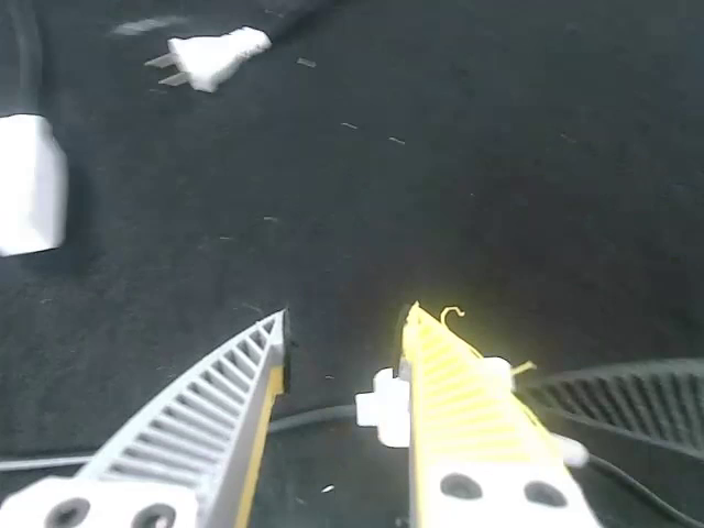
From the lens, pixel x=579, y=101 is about 258 mm away.
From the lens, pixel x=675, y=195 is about 240 mm away.
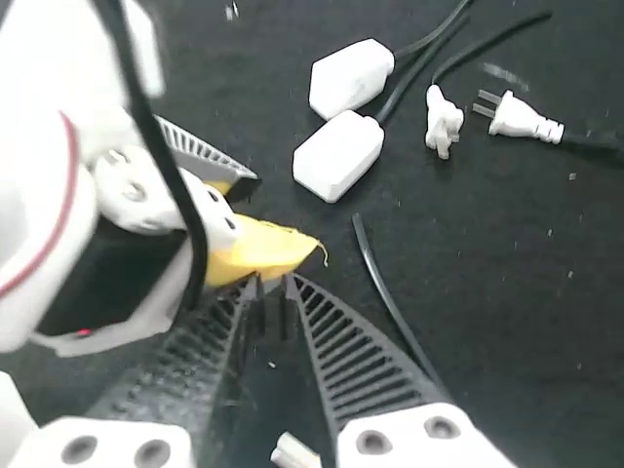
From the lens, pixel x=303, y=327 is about 106 mm away.
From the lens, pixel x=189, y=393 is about 84 mm away.
